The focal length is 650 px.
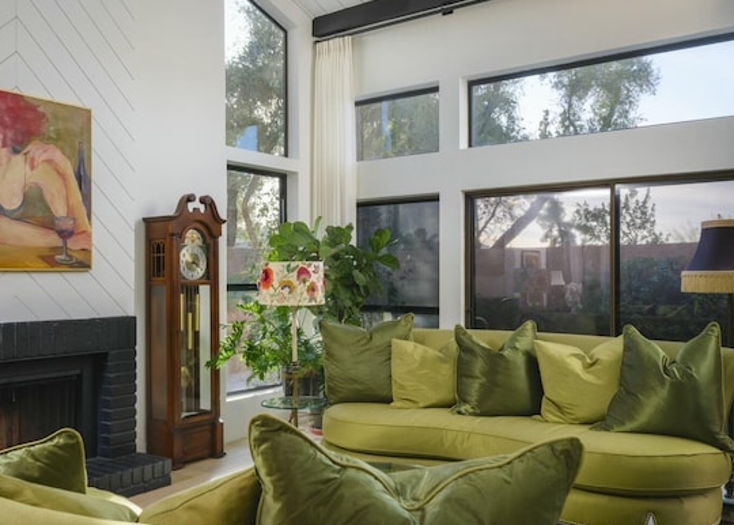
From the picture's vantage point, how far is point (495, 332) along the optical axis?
3.77m

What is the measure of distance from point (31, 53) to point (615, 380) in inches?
142

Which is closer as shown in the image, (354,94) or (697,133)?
(697,133)

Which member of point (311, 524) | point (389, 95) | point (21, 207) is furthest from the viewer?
point (389, 95)

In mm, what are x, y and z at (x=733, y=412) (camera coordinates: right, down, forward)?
(2336, 959, 4141)

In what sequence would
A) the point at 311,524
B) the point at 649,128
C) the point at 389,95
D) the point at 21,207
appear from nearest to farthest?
the point at 311,524
the point at 21,207
the point at 649,128
the point at 389,95

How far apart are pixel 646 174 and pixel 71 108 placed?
3701 mm

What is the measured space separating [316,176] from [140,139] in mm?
1797

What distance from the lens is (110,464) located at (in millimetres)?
3746

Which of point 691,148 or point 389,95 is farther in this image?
point 389,95

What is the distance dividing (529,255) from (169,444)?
2.92m

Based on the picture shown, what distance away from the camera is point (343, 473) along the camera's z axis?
41.3 inches

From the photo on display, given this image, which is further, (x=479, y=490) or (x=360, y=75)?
(x=360, y=75)

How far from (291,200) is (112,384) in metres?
2.34

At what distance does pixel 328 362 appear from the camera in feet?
12.6

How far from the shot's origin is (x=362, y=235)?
5.84m

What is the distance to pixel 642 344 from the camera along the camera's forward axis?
3.00 meters

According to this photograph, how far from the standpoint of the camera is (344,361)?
3817mm

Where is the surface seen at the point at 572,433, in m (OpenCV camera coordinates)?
(0.91, 0.76, 2.87)

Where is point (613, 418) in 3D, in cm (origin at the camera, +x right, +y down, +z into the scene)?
(113, 71, 296)

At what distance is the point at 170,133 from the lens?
4522 millimetres

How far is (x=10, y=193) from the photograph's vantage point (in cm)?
356

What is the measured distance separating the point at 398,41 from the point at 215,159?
6.32ft
